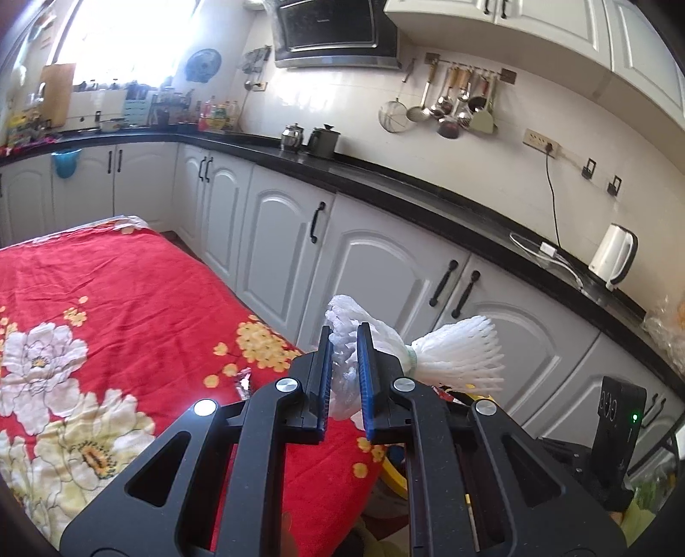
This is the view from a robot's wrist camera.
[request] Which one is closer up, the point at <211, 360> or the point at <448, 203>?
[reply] point at <211, 360>
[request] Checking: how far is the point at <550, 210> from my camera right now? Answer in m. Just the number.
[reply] 0.794
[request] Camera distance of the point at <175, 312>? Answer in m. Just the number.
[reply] 0.309
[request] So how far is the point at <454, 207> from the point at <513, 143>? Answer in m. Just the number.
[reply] 0.429
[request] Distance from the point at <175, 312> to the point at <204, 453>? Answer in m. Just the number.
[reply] 0.326
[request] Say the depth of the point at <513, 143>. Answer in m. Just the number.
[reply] 0.822
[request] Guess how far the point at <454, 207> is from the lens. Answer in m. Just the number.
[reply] 0.864
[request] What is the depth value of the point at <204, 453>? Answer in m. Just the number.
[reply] 0.048
